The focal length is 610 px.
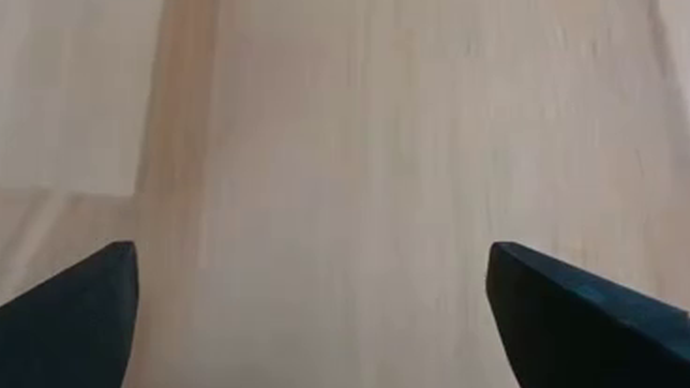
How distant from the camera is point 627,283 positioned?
148 mm

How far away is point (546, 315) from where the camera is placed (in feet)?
0.308

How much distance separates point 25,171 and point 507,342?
0.333 ft

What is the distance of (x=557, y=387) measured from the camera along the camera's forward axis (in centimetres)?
9.3

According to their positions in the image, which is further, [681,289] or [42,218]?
[681,289]

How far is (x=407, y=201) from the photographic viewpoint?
14.3 centimetres

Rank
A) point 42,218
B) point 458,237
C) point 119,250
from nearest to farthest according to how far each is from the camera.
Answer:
point 119,250
point 42,218
point 458,237

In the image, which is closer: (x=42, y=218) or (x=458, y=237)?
(x=42, y=218)

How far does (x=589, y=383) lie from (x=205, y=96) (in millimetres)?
98

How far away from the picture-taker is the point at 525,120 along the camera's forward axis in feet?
0.521

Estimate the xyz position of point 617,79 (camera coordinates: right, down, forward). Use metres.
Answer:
(0.072, -0.031, 0.170)

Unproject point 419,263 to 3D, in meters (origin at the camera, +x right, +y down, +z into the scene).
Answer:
(0.016, 0.015, 0.138)

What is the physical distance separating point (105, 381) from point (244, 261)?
0.047 metres

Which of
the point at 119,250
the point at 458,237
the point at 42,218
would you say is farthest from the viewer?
the point at 458,237

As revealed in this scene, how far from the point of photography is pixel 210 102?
140 mm

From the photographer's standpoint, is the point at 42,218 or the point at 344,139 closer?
the point at 42,218

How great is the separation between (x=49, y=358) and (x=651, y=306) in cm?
7.6

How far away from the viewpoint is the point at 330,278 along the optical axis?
0.433ft

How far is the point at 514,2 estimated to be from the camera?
0.173 metres

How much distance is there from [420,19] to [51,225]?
0.106 m

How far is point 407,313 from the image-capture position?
13.3cm

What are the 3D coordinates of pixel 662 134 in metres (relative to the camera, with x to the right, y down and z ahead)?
(0.081, -0.016, 0.167)

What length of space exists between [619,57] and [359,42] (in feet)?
0.238
